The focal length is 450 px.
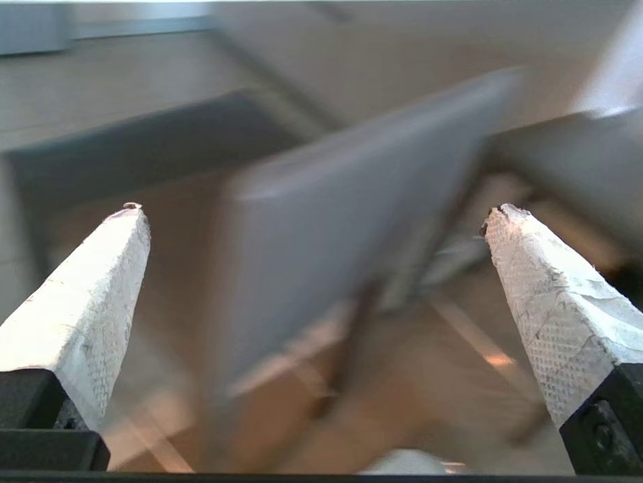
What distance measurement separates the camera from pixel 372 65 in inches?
62.52

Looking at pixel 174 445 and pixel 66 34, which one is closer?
pixel 174 445

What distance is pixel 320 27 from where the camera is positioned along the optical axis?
1.708 meters

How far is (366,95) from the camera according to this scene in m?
1.653

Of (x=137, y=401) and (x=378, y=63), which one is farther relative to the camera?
(x=378, y=63)

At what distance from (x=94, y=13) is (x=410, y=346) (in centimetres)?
186.9

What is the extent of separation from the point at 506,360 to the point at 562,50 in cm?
80.8

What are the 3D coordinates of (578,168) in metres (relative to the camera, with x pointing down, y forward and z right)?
(-0.138, 0.884, 0.485)

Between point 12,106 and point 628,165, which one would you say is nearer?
point 628,165

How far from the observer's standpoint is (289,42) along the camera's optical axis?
1862 millimetres

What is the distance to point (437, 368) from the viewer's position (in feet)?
3.818

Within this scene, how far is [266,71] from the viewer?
2046 mm

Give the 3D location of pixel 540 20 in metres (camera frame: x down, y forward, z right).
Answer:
(-0.556, 1.162, 0.548)

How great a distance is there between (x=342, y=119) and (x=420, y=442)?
122.5 cm

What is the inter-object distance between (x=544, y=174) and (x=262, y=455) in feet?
2.498

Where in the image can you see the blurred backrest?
[346,219]

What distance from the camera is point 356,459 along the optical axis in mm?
938

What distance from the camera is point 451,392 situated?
1.124m
